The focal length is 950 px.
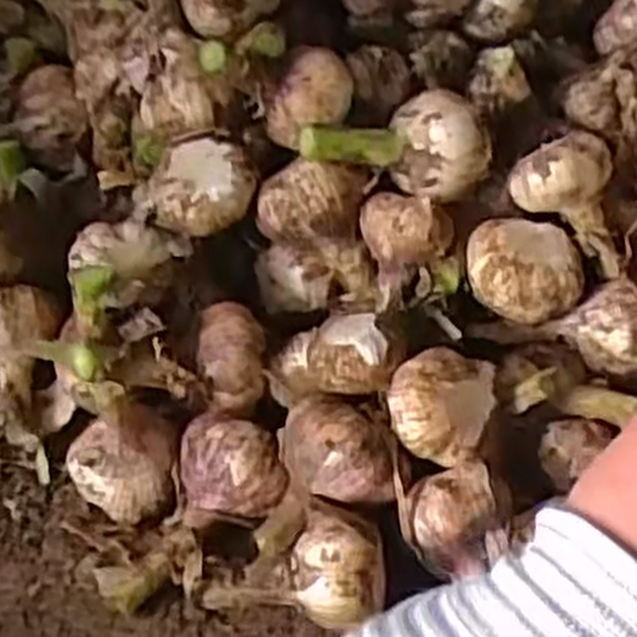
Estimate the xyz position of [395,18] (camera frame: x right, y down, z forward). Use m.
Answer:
(0.043, -0.170, 0.529)

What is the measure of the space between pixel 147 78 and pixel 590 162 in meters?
0.232

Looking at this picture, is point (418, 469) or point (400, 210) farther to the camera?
point (400, 210)

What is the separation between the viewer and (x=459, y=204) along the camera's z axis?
0.498m

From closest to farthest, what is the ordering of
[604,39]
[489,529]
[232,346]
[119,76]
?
1. [489,529]
2. [232,346]
3. [119,76]
4. [604,39]

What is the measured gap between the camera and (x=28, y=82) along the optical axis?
0.562 metres

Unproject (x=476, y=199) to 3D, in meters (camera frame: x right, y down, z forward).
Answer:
(0.084, -0.063, 0.502)

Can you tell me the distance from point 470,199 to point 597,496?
26.1 centimetres

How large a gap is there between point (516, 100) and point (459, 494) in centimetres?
23.1

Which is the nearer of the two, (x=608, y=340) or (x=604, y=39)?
(x=608, y=340)

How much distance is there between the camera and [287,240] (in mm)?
491

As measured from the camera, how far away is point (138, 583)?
41.2 cm

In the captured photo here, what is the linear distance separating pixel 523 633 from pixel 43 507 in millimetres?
279

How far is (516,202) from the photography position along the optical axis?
0.496m

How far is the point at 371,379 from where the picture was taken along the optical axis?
0.431 metres

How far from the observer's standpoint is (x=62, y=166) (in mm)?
574

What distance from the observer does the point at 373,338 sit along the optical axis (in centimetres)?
43.0

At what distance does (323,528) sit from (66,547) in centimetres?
12.7

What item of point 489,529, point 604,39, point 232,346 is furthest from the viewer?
point 604,39

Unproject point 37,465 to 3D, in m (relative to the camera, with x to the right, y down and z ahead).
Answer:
(-0.137, 0.072, 0.471)

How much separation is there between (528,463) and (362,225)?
0.146 metres

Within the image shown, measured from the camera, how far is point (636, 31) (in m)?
0.567

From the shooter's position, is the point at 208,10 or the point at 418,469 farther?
the point at 208,10
